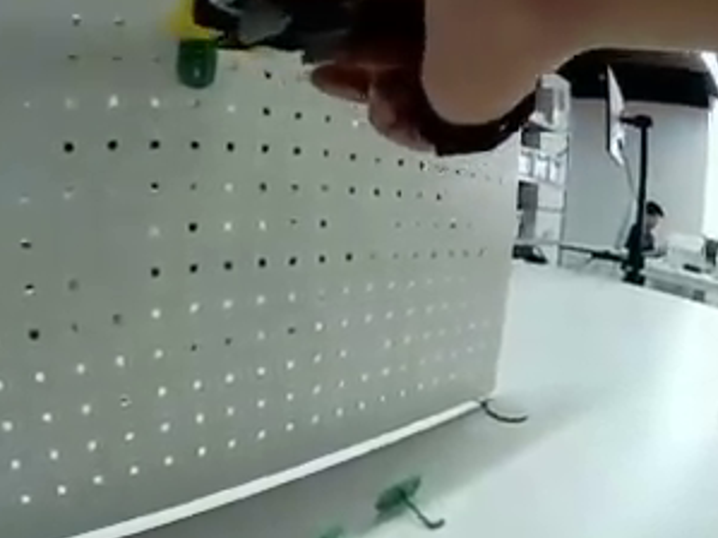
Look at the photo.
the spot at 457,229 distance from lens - 48.2 centimeters
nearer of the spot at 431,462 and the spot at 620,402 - the spot at 431,462
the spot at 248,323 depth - 34.0 centimeters
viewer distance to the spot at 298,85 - 33.9 centimeters
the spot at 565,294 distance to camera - 139.2 centimeters
